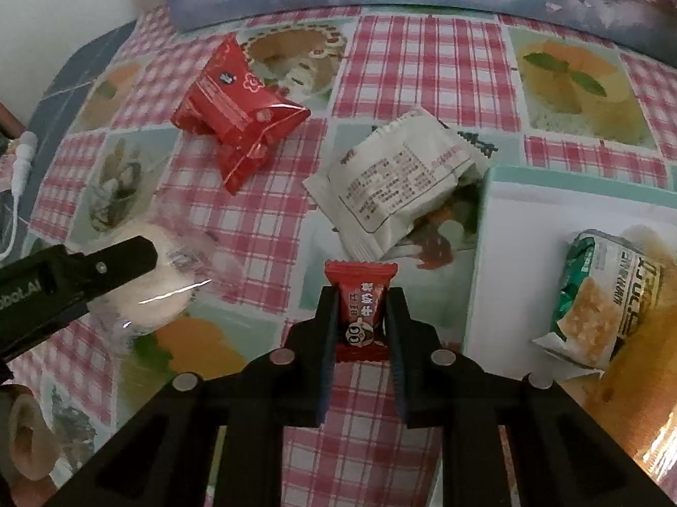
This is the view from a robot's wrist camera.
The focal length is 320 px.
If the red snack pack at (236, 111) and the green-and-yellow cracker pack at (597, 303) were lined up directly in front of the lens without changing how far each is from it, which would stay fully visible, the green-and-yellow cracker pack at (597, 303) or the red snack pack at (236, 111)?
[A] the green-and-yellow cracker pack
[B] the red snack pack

A

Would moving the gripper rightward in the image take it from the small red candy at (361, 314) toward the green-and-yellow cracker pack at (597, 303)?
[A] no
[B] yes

B

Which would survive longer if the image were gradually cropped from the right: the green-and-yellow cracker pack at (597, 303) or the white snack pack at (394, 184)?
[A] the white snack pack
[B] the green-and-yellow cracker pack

A

